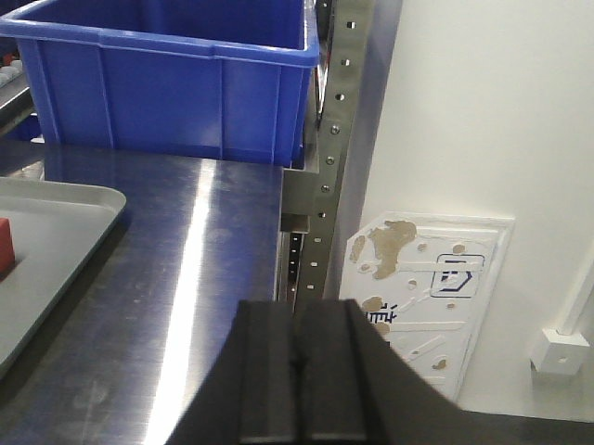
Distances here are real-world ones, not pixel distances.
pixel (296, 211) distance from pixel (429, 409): 0.53 meters
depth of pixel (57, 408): 0.25 meters
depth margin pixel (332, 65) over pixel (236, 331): 0.53 meters
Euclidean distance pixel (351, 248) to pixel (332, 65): 0.33 meters
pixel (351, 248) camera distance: 0.82 meters
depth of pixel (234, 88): 0.52 meters
